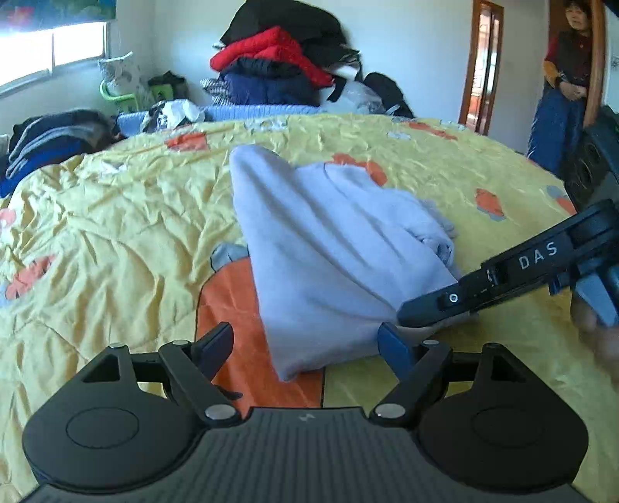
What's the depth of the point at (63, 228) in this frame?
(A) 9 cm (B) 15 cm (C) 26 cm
C
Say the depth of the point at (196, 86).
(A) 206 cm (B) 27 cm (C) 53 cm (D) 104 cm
A
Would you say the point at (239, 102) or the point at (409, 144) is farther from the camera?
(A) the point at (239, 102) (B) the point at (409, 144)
A
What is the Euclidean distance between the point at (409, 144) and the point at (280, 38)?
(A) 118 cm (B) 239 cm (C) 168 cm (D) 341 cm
A
